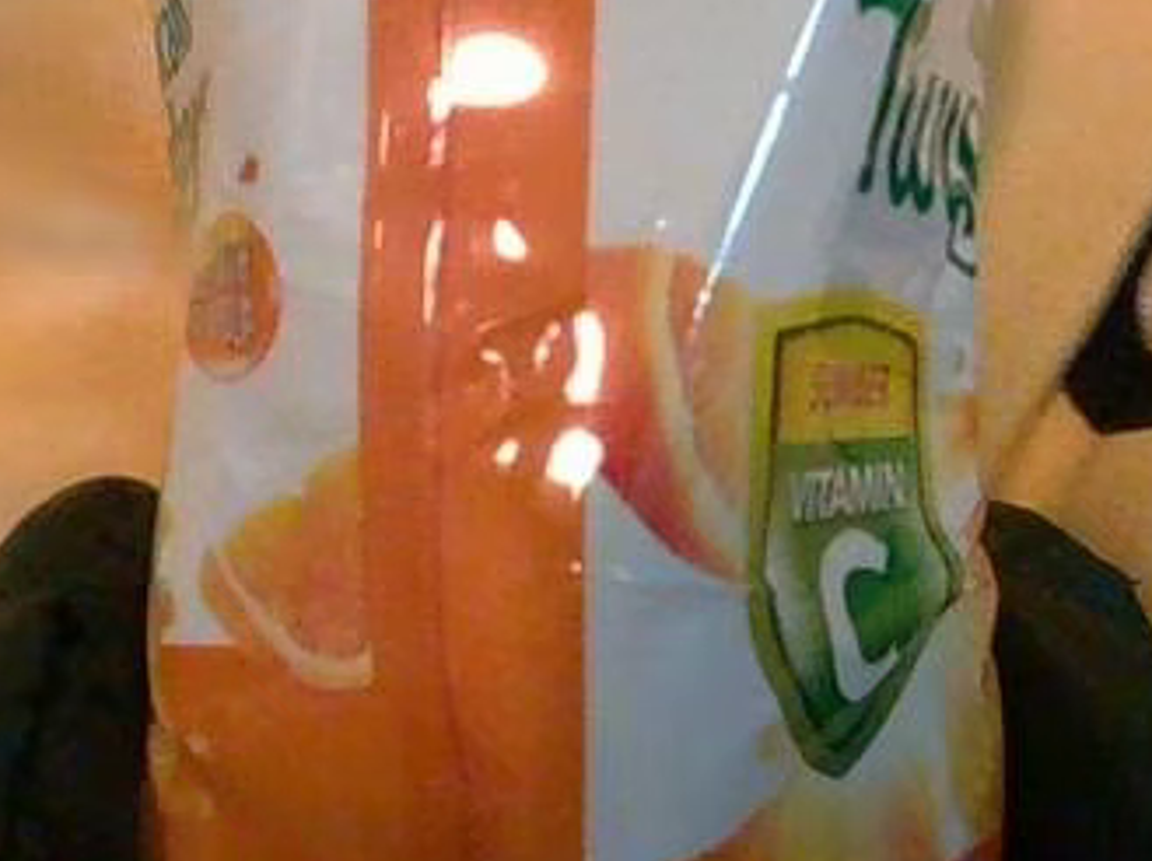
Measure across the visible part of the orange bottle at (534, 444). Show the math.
Physical span ≈ 4.1 cm
Edge pixels: (173, 444), (975, 444)
Span in the image = 975 - 173 = 802 px
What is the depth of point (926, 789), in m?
0.068
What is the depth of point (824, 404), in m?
0.066
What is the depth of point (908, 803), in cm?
6.7
